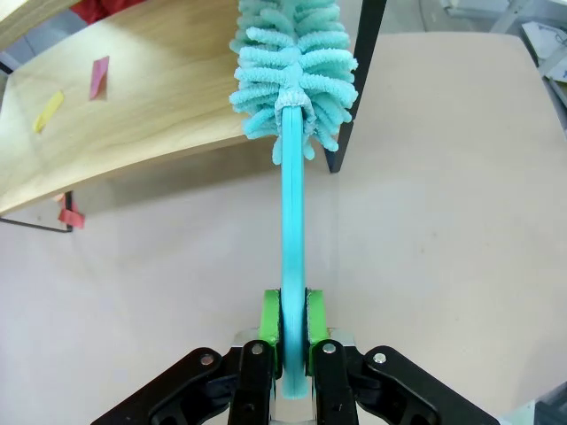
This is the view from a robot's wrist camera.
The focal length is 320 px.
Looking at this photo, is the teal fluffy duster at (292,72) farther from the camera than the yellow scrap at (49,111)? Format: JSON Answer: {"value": false}
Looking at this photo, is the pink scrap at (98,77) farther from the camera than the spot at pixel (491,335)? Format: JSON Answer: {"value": false}
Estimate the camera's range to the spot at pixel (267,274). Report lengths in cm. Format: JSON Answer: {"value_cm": 38.5}
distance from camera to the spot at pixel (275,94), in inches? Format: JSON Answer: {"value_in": 5.8}
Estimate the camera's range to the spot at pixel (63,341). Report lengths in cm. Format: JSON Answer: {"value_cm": 38.8}
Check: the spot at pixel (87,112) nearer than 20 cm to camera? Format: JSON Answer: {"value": false}
